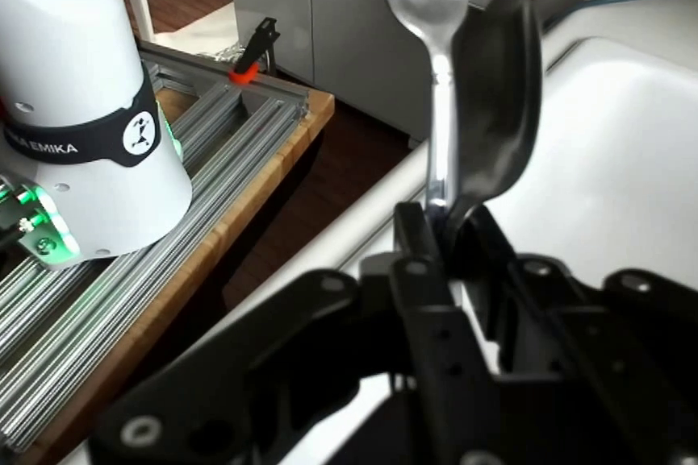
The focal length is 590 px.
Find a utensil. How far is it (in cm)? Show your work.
Location: (499, 35)
Edge pixels: (458, 114), (538, 120)
Size in the image = √((538 - 458)² + (120 - 114)²) = 80 px
Actual size ≈ 2.1 cm
Distance from the camera = focal length × actual size / size in the image = 590 × 2.1 / 80 = 15.5 cm
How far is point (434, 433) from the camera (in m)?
0.074
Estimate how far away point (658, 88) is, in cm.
67.7
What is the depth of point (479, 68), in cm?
15.4
